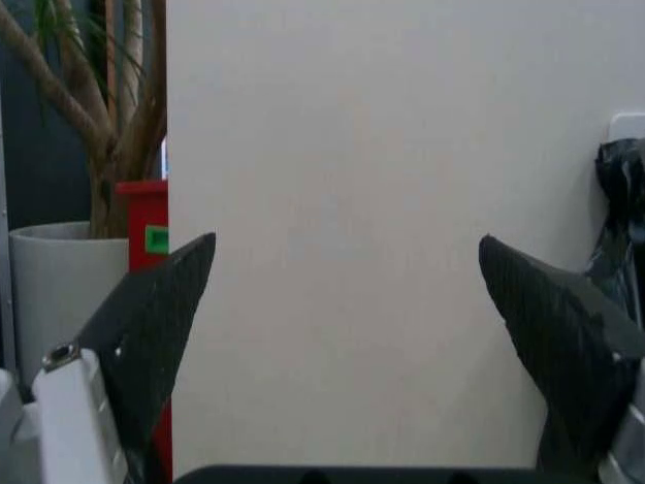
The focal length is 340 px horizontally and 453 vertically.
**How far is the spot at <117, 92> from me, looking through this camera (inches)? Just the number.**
35.0

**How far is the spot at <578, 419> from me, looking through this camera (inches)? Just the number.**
3.1

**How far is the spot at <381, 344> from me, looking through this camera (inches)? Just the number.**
17.8

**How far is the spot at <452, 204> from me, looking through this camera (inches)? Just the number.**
17.0

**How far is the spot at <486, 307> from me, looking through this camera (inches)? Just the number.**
17.1

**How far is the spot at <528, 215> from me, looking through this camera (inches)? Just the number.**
16.6

